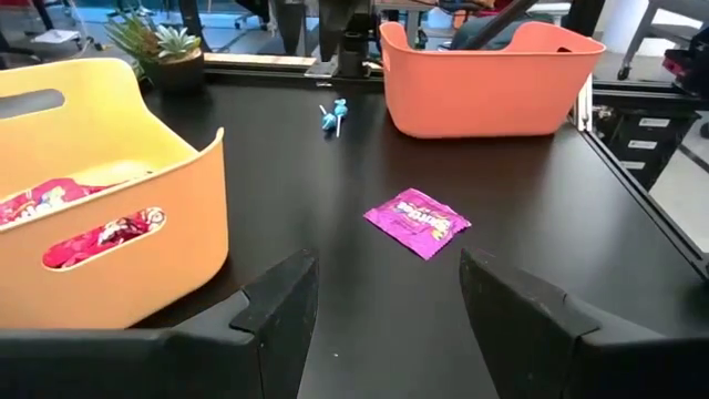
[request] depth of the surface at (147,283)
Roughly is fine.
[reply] Around 0.24 m
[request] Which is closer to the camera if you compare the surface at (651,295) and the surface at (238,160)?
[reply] The surface at (651,295)
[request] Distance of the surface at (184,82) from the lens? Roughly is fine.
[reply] Around 0.60 m
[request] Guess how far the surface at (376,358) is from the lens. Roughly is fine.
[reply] Around 0.24 m
